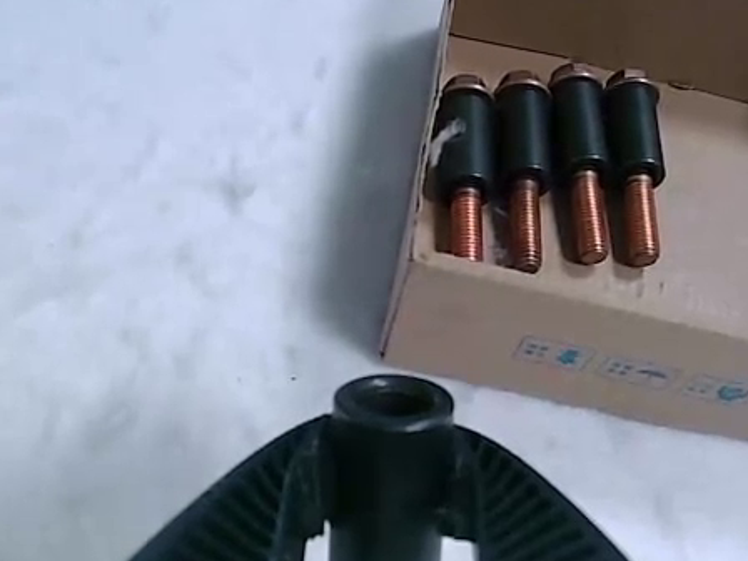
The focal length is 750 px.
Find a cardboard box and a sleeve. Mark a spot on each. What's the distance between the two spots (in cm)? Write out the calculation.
Cardboard box: pixel (631, 383), depth: about 19.8 cm
Sleeve: pixel (389, 515), depth: about 12.4 cm
Offset across the image: about 6.1 cm
Depth offset = 19.8 - 12.4 = 7.4 cm
Total distance = sqrt(offset across the image^2 + depth offset^2) = sqrt(6.1^2 + 7.4^2) = 9.6 cm
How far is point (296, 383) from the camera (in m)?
0.204
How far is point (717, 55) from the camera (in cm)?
26.9
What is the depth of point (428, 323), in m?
0.187
